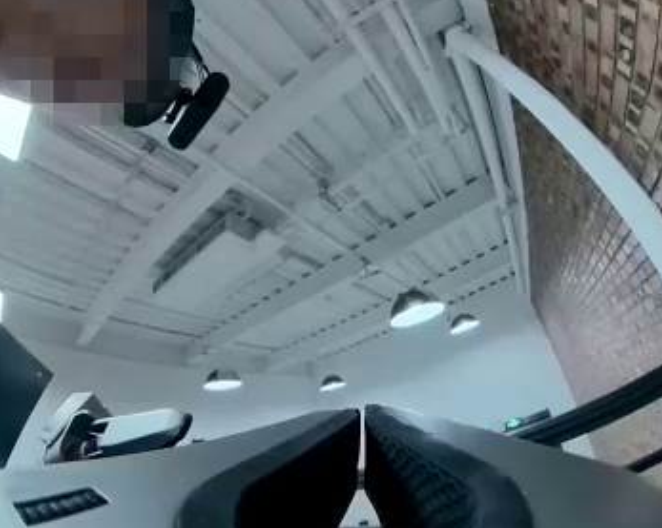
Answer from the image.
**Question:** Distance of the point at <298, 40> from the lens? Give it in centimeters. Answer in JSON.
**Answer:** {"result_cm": 155.7}

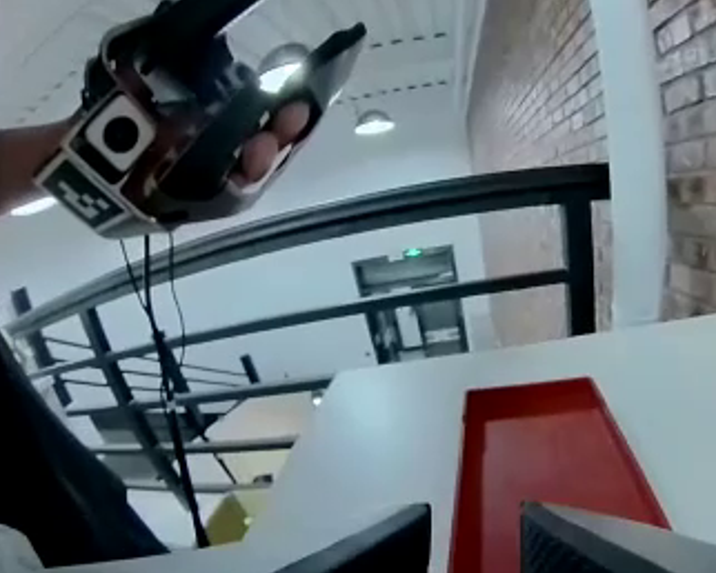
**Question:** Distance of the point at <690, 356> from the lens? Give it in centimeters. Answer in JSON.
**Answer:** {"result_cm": 22.3}

